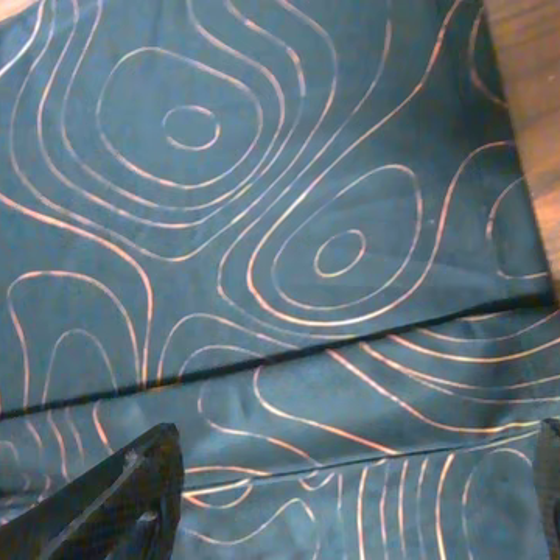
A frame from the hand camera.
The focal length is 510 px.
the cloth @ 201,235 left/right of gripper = Left
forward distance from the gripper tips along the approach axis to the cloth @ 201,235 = 15 cm
